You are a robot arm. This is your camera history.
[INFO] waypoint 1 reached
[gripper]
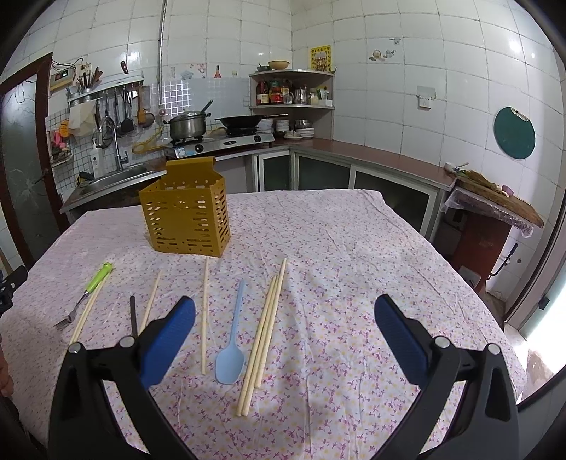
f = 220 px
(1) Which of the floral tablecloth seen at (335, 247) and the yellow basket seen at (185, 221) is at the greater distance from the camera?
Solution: floral tablecloth
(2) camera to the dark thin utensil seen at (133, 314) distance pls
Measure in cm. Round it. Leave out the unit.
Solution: 26
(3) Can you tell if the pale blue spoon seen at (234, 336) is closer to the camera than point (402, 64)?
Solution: yep
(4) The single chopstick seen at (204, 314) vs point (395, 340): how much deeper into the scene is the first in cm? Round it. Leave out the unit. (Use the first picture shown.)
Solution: 19
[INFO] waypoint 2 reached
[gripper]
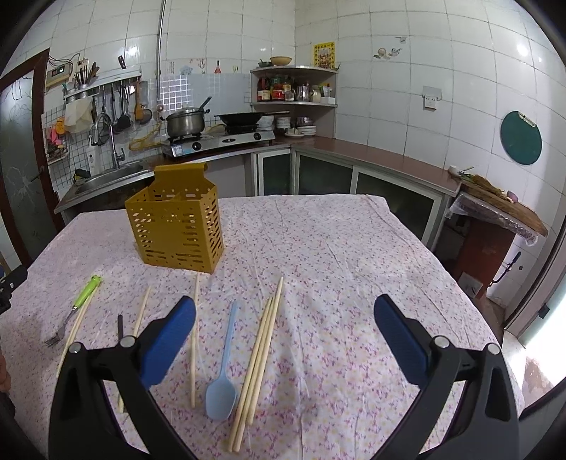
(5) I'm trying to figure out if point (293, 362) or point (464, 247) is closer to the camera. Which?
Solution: point (293, 362)
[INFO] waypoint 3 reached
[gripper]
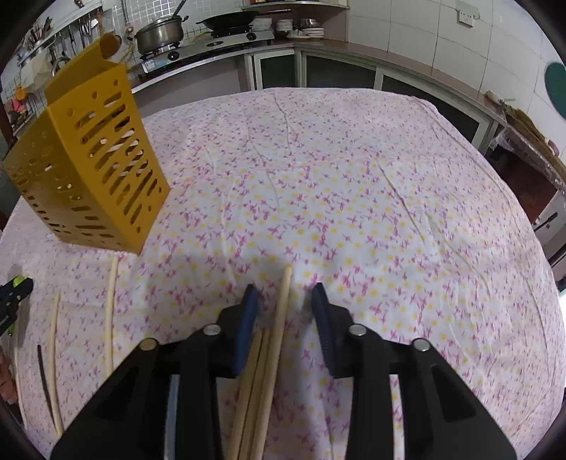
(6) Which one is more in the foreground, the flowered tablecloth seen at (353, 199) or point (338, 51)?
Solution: flowered tablecloth seen at (353, 199)
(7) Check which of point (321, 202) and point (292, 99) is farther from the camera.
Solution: point (292, 99)
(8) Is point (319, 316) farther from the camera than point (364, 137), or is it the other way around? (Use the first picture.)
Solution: point (364, 137)
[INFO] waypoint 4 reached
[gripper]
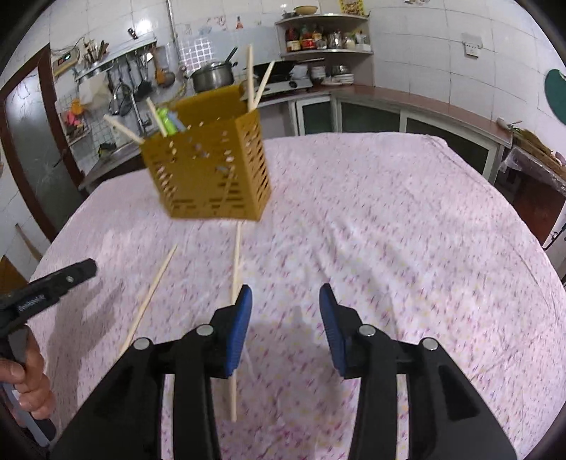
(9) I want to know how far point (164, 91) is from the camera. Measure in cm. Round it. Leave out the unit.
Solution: 108
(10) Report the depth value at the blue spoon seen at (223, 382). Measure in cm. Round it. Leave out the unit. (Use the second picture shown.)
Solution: 20
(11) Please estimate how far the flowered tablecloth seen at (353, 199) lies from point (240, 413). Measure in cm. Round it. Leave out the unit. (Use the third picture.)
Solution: 17
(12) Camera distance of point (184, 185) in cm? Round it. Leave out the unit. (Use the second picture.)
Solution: 36
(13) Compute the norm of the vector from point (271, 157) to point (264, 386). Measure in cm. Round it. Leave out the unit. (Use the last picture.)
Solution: 39
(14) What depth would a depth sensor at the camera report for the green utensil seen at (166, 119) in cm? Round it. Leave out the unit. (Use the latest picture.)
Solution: 26
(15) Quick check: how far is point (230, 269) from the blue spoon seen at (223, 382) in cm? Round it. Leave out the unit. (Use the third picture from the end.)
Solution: 20
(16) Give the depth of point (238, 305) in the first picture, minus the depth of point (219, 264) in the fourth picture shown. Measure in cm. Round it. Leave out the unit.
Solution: 6
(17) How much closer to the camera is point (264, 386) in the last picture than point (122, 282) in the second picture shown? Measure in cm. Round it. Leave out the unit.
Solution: 18
